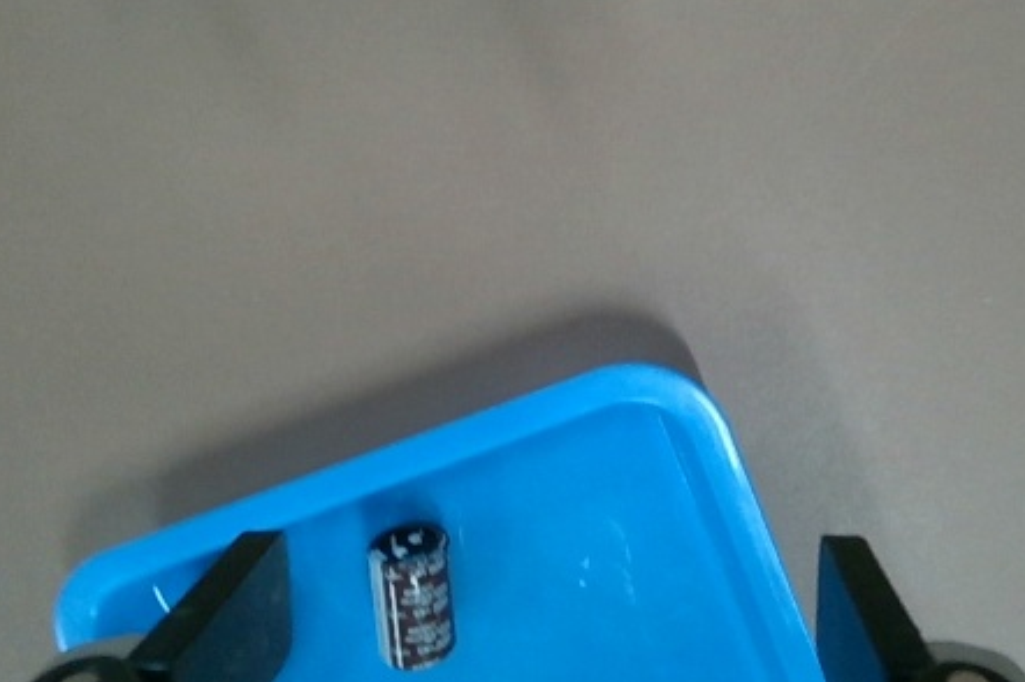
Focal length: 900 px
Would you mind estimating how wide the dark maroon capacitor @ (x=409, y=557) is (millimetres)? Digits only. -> 27
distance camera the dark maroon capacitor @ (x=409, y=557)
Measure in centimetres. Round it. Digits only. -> 33
